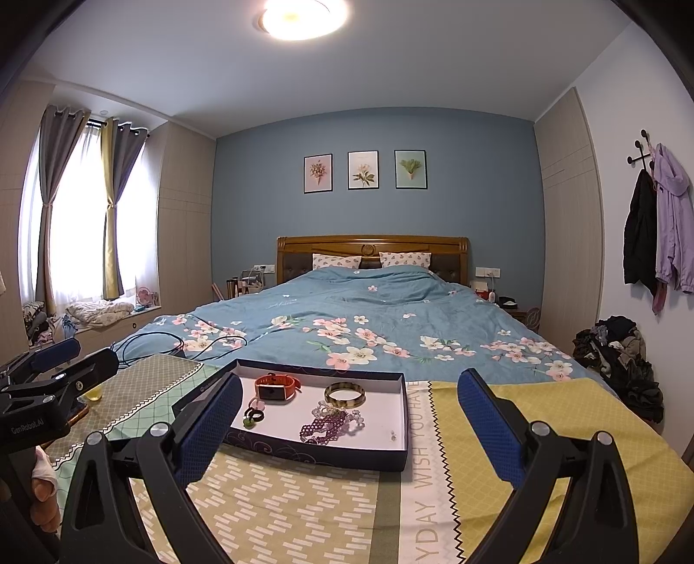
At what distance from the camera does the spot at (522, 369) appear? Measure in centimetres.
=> 61.0 cm.
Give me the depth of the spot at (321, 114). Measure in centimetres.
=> 233.0 cm.
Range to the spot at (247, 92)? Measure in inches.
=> 68.4 in.
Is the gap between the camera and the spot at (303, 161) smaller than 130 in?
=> Yep.
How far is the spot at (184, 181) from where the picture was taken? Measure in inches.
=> 89.2 in.
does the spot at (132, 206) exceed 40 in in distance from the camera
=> Yep.
